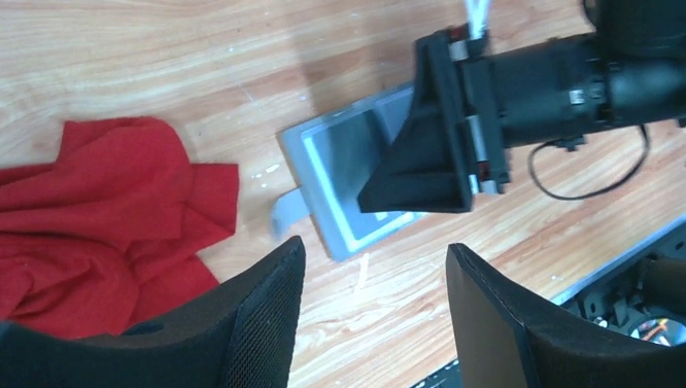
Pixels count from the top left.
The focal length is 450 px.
The picture puts the point at (437, 156) at a depth of 10.3 inches.
Between the point at (607, 76) and the point at (357, 133), the lens is nearest to the point at (607, 76).
With the point at (67, 323) set to zero depth, the point at (419, 270) sits at 4.6 inches.
The point at (357, 133) and the point at (386, 261) sit about 4.1 inches from each other.
The range from the camera to the point at (545, 99) is 8.9 inches.
